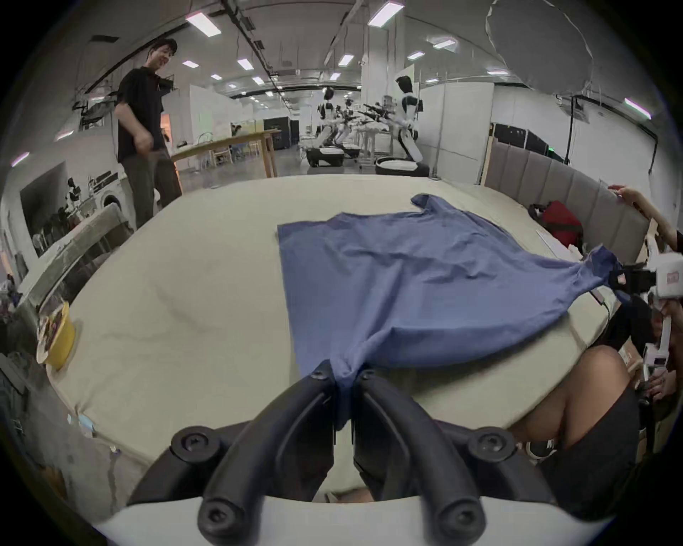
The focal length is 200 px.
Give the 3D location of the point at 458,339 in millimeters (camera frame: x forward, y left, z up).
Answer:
(175, -117, -66)

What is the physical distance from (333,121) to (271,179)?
115.51 inches

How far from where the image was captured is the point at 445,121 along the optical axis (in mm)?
2398

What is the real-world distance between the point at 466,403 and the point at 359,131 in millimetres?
4770

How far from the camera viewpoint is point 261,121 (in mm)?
5707

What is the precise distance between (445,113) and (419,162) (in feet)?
4.247

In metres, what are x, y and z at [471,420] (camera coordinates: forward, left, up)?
(0.158, -0.147, -0.168)

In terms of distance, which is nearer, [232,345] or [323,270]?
[232,345]

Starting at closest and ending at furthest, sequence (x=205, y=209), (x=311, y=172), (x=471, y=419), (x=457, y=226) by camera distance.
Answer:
(x=471, y=419), (x=457, y=226), (x=205, y=209), (x=311, y=172)

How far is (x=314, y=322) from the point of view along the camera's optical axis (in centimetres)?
26.7

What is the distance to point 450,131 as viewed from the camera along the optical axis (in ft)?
7.841

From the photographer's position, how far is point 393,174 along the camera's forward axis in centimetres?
231.1

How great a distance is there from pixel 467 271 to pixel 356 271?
0.218 meters

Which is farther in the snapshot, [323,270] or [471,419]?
[323,270]

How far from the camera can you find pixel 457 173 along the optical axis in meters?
2.555

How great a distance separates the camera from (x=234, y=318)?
0.887 ft

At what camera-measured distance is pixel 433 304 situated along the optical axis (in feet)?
0.937

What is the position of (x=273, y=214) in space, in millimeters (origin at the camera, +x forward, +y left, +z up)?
(569, 204, 177)

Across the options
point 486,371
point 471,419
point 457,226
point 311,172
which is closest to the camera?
point 471,419

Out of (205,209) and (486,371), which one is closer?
(486,371)

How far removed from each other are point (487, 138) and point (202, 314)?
3.219 metres

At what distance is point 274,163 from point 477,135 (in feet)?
8.964

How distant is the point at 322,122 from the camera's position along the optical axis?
9.816 ft
